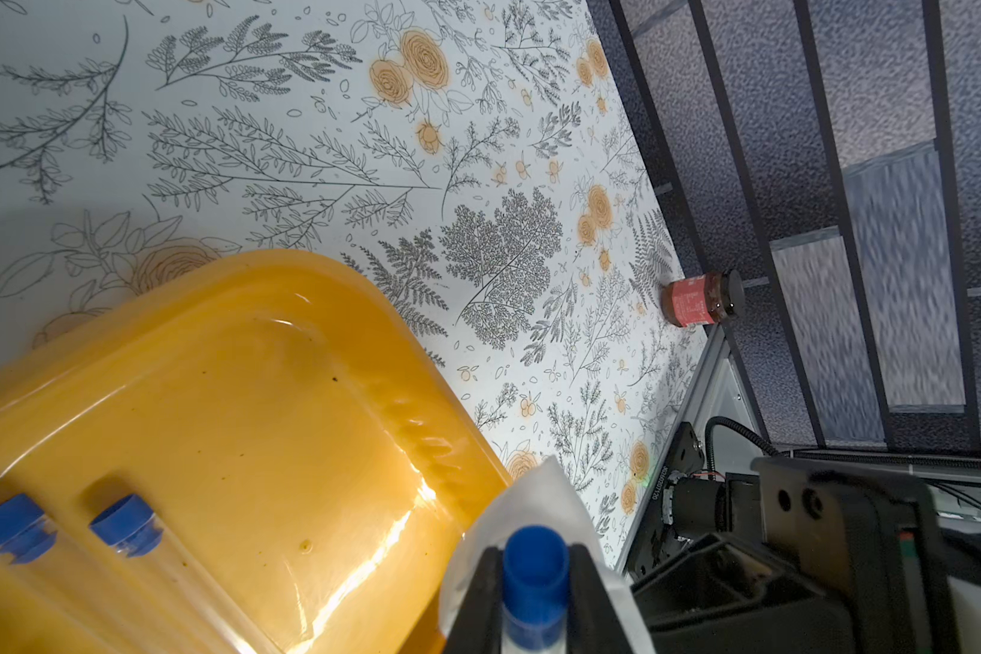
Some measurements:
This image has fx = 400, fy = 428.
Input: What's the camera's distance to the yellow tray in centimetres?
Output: 19.7
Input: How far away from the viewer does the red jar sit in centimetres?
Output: 47.7
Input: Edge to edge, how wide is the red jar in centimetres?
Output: 5.4
